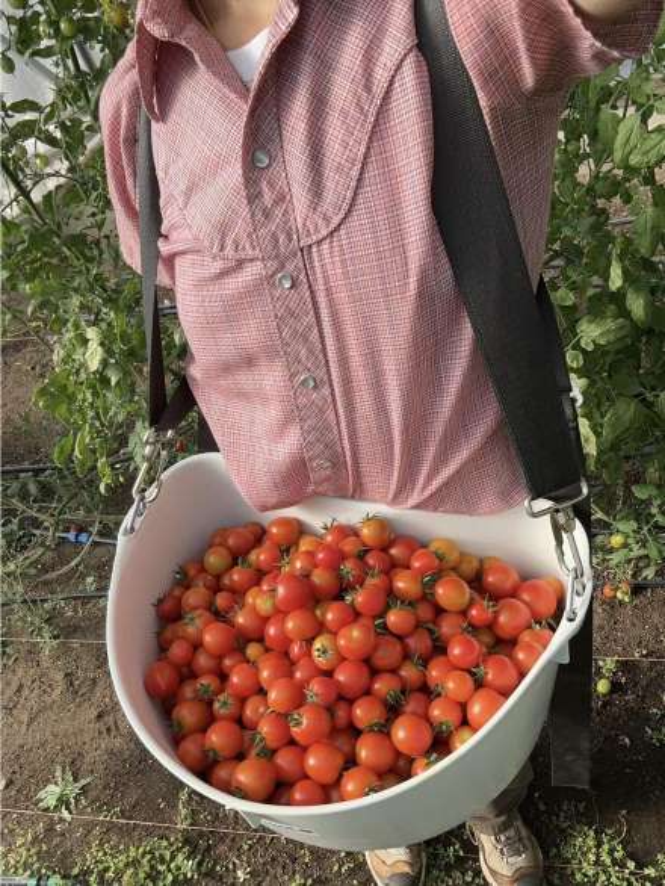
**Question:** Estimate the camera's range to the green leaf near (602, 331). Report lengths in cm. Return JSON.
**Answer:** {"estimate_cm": 131.8}

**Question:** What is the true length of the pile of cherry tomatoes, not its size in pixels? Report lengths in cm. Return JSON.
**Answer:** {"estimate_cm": 37.2}

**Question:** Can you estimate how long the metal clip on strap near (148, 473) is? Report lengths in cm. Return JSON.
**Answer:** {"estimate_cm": 9.7}

